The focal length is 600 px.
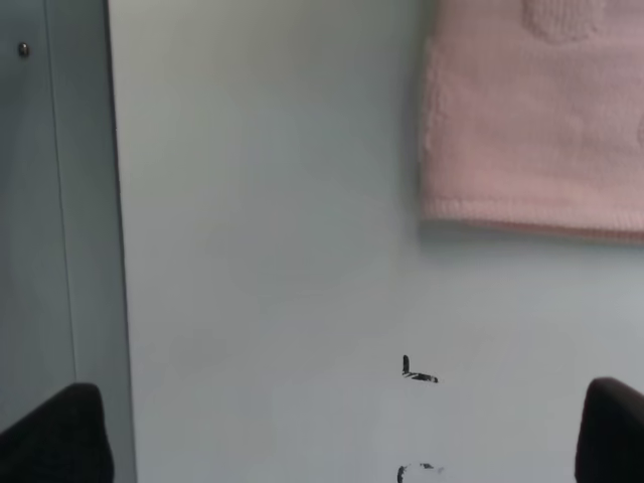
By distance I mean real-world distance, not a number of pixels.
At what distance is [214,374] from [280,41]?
110 mm

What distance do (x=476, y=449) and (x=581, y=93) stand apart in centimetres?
11.3

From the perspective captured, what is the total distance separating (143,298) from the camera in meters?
0.203

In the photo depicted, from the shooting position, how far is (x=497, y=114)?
17.6 cm

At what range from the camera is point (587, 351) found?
0.607 feet

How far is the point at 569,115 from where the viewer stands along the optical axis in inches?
6.89

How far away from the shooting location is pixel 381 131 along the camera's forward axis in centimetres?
19.0

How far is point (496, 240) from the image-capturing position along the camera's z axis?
18.5cm

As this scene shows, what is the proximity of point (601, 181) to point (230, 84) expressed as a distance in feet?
0.374

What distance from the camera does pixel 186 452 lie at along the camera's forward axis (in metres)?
0.208

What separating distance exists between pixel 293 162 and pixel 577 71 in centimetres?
8.7

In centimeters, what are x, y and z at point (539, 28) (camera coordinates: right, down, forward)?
(6.3, -6.2, 17.4)

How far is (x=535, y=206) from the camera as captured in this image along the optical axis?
177 mm

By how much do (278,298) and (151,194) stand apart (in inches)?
2.10

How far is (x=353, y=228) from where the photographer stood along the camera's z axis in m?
0.191

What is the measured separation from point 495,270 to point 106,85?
0.448 ft

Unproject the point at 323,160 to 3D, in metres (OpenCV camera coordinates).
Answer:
(0.001, -0.027, 0.192)

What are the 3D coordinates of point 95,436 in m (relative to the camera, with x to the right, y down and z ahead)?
(-0.038, 0.032, 0.103)
